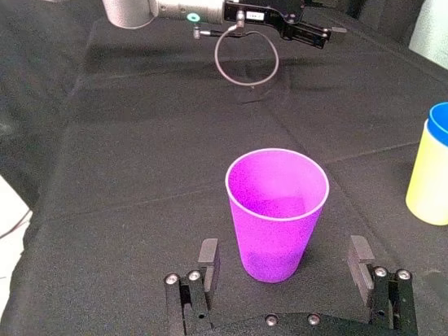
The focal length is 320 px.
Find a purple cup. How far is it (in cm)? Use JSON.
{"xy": [278, 189], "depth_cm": 24.1}
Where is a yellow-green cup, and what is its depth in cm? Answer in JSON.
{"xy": [445, 161], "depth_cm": 24.1}
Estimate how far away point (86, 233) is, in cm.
25.7
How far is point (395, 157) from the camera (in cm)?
35.6
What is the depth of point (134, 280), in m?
0.228
